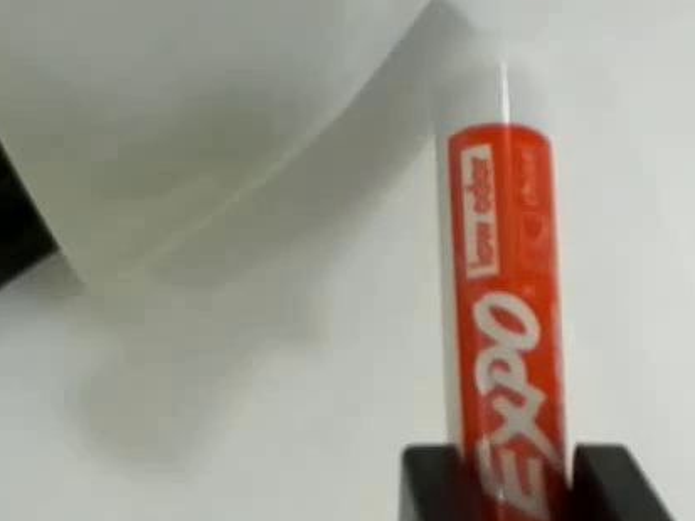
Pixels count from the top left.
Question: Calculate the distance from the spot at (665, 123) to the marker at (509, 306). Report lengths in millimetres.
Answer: 65 mm

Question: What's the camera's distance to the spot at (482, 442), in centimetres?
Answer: 16.5 cm

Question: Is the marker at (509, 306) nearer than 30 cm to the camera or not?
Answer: yes

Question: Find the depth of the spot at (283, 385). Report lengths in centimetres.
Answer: 22.1 cm

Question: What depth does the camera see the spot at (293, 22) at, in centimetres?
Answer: 18.1 cm

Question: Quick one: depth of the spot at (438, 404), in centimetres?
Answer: 22.5 cm

